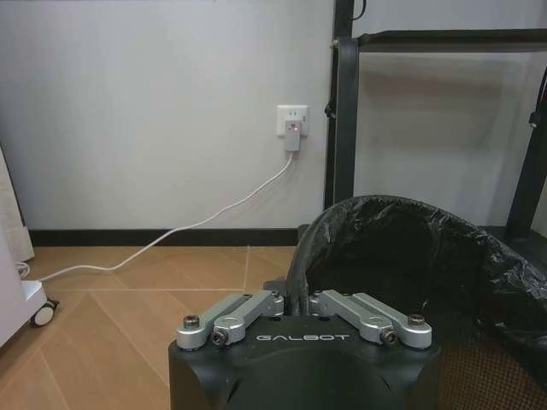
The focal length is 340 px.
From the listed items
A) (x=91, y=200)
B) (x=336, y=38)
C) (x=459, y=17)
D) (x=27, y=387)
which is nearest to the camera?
(x=27, y=387)

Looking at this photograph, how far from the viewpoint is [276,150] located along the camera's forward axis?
3.185ft

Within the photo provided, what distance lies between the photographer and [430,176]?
39.61 inches

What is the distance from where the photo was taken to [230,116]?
933 millimetres

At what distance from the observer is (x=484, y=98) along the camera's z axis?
918 mm

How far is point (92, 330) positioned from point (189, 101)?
0.613 m

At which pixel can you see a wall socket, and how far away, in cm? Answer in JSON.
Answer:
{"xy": [291, 111], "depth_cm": 92.1}

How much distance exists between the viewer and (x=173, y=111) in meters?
0.928

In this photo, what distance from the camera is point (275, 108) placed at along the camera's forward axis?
0.925 metres

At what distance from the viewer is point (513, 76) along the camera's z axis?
896mm

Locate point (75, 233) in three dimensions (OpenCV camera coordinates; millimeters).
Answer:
(-631, 73, 1062)

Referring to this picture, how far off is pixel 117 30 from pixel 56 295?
690 mm

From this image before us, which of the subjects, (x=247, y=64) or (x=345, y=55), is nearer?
(x=345, y=55)

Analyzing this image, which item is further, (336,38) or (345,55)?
(336,38)

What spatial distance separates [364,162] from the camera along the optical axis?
3.246 feet

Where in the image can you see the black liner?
[410,248]

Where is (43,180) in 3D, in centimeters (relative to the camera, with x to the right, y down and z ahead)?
(-69.5, -9.1, 100.3)

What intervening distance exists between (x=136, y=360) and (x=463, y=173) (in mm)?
992

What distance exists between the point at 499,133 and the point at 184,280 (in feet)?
3.214
